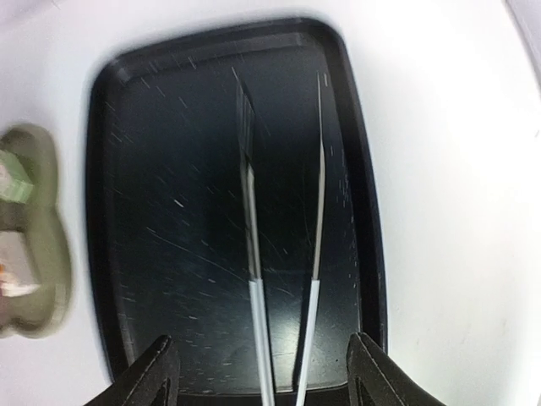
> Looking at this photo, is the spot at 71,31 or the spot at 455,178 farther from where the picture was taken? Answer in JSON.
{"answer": "spot at 71,31"}
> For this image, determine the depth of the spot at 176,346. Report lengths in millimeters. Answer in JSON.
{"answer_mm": 228}
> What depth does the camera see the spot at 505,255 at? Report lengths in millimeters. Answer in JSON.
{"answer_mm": 208}
